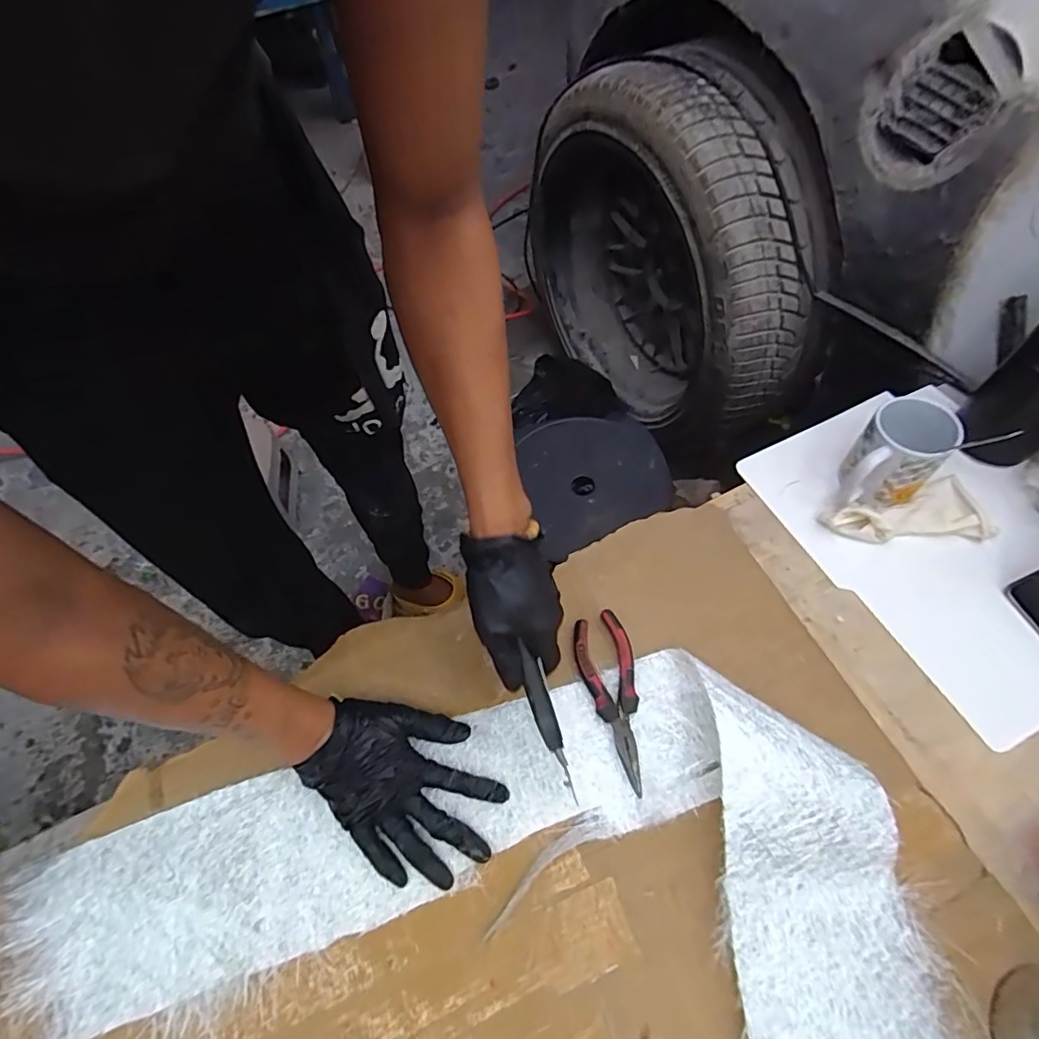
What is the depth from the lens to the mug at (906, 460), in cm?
59.2
